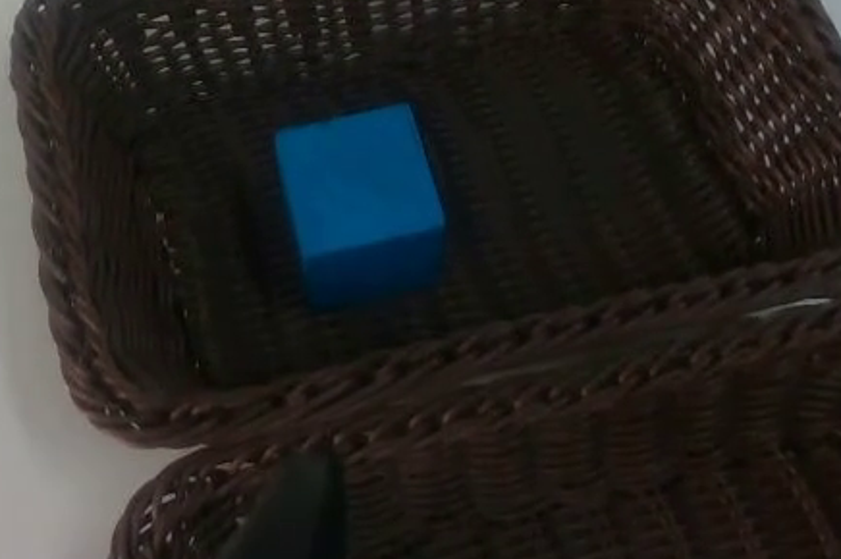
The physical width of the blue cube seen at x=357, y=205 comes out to 0.05m.
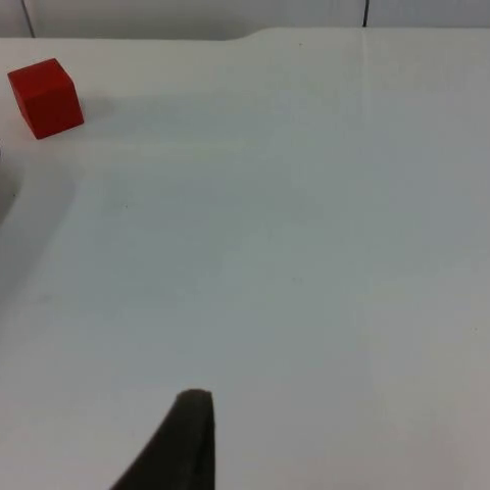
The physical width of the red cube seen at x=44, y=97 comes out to 0.06m.
